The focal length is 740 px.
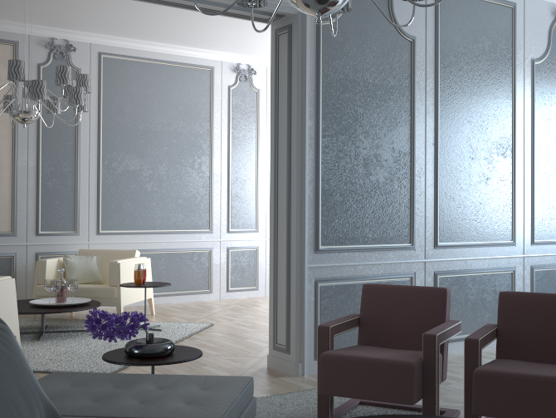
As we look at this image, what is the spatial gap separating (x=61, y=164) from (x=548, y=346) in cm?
537

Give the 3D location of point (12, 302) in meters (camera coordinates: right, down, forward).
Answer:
(-1.74, 0.61, 4.97)

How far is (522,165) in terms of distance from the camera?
5.52 meters

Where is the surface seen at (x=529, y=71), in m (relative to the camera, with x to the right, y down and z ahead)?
(1.94, -1.06, 5.57)

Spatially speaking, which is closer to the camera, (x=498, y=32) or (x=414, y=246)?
(x=414, y=246)

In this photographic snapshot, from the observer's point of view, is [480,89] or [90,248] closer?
[480,89]

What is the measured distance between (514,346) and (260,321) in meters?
3.59

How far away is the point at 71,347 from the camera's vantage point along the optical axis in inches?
211

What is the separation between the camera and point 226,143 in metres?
8.29

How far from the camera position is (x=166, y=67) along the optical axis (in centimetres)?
791

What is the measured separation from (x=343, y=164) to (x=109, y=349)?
2.16m

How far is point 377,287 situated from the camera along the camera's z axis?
372cm

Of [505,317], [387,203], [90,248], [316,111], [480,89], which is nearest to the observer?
[505,317]

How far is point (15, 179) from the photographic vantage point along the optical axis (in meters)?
7.10

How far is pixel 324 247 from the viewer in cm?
454

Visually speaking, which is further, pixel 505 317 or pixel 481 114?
pixel 481 114

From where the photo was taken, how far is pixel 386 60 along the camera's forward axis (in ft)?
15.8

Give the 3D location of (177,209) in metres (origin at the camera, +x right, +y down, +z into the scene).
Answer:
(-1.08, 0.00, 7.98)

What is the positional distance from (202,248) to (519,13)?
421 centimetres

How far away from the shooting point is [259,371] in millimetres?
4609

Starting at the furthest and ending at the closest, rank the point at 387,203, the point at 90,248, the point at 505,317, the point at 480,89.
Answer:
the point at 90,248
the point at 480,89
the point at 387,203
the point at 505,317

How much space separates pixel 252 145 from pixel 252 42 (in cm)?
127

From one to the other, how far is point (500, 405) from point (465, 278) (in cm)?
237
